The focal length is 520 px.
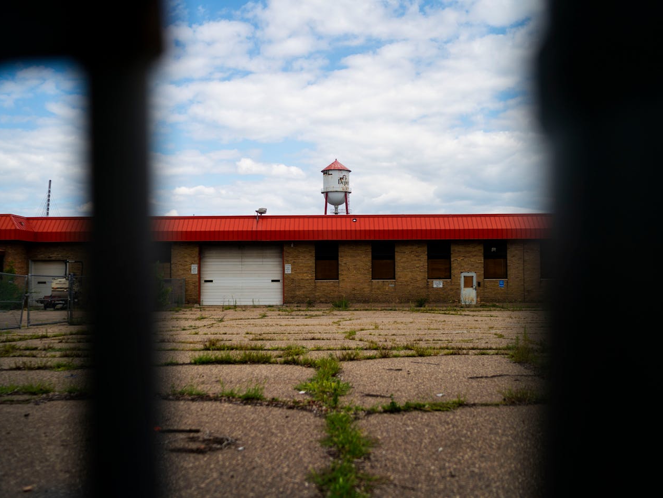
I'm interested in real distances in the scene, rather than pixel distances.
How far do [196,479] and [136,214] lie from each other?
2138 millimetres

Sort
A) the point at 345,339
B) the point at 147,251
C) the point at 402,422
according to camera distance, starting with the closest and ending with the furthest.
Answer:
the point at 147,251 < the point at 402,422 < the point at 345,339

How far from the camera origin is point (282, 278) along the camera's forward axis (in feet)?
80.8

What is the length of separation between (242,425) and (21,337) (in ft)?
27.2

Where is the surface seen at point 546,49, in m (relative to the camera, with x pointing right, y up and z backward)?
(0.42, 0.38, -1.01)

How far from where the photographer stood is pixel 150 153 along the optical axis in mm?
1173

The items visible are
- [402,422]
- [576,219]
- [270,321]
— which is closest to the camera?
[576,219]

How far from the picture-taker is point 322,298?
24.3 m

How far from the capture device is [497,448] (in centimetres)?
327

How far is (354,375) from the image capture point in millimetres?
5675

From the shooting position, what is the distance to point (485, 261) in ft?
79.7

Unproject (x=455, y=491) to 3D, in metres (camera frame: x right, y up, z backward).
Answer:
(0.64, -1.24, -2.68)

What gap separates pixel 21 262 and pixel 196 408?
22.3m

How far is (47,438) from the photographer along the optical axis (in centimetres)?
344

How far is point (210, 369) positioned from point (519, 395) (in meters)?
3.42

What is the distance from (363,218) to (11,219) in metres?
15.0

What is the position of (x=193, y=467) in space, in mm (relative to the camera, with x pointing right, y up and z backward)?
(-786, -1241, -2946)

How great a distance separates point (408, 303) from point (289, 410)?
2013 centimetres

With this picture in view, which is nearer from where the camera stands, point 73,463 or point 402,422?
point 73,463

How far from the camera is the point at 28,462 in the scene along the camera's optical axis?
299 cm

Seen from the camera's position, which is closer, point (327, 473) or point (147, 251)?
point (147, 251)

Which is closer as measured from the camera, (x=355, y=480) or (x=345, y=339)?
(x=355, y=480)

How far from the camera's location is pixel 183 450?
3.23 metres
